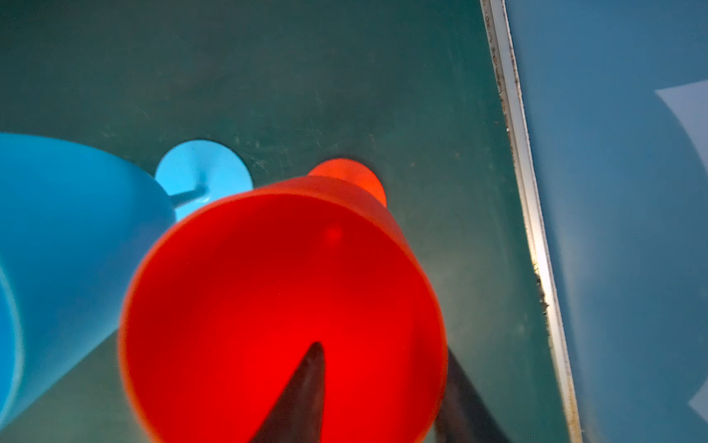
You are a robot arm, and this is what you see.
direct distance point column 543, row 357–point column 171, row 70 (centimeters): 40.3
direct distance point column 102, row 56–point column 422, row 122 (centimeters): 24.3
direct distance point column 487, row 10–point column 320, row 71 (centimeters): 14.0
